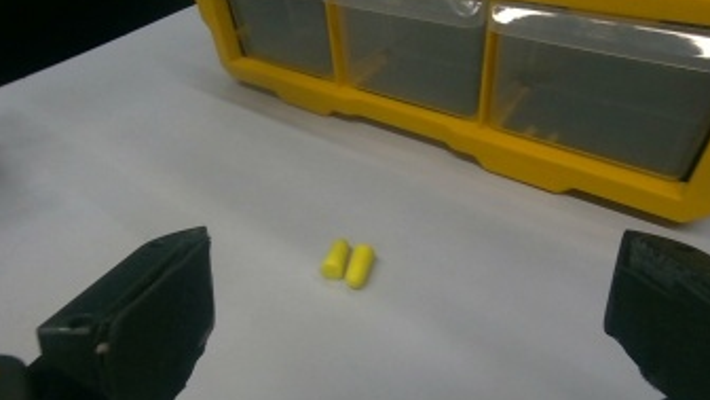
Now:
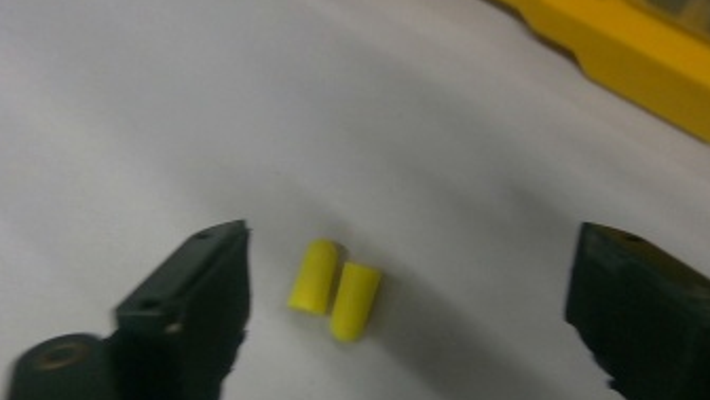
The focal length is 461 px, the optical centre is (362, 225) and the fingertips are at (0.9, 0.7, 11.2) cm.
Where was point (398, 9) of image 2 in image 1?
[379, 148]
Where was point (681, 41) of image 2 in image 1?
[527, 144]
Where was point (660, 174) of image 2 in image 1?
[532, 208]
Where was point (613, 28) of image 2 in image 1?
[490, 139]
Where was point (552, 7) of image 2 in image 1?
[459, 134]
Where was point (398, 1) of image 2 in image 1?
[378, 145]
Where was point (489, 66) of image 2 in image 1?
[431, 168]
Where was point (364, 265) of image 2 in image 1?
[365, 243]
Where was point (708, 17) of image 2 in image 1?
[535, 131]
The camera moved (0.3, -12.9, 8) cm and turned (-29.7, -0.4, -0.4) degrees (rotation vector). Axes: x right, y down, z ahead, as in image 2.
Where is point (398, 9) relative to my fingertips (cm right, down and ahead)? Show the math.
Same point in image 1: (379, 148)
Lens distortion: small
Corrected for the turn = (379, 148) rotated by (29.7, 0.4, 0.4) degrees = (389, -151)
Disparity in y = -151 − 9 = -160 px
Pixels from centre = -151 − 225 = -376 px
Depth = (focal length × move down − pixels from centre × move ahead) / disparity = (461 × (-12.9) − (-376) × 8) / (-160) = (-5946.9 − (-3008)) / (-160) = -2938.9 / (-160) = 18.4 cm
Right of the camera = (x − centre x) × depth / focal length = (398 − 362) × 18.4 / 461 = 1.4 cm
Down from the camera = (y − centre y) × depth / focal length = (9 − 225) × 18.4 / 461 = -8.6 cm
From the fingertips = (right, down, depth) − fingertips = (1.4, -8.6, 18.4) − (0.9, 0.7, 11.2) = (0.5, -9.3, 7.2) cm
Is that point where the fingertips would close? no
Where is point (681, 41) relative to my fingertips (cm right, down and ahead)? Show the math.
Same point in image 1: (527, 144)
Lens distortion: small
Corrected for the turn = (527, 144) rotated by (29.7, 0.4, 0.4) degrees = (579, -156)
Disparity in y = -156 − 41 = -197 px
Pixels from centre = -156 − 225 = -381 px
Depth = (focal length × move down − pixels from centre × move ahead) / disparity = (461 × (-12.9) − (-381) × 8) / (-197) = (-5946.9 − (-3048)) / (-197) = -2898.9 / (-197) = 14.7 cm
Right of the camera = (x − centre x) × depth / focal length = (681 − 362) × 14.7 / 461 = 10.2 cm
Down from the camera = (y − centre y) × depth / focal length = (41 − 225) × 14.7 / 461 = -5.9 cm
From the fingertips = (right, down, depth) − fingertips = (10.2, -5.9, 14.7) − (0.9, 0.7, 11.2) = (9.3, -6.6, 3.5) cm
Is that point where the fingertips would close? no
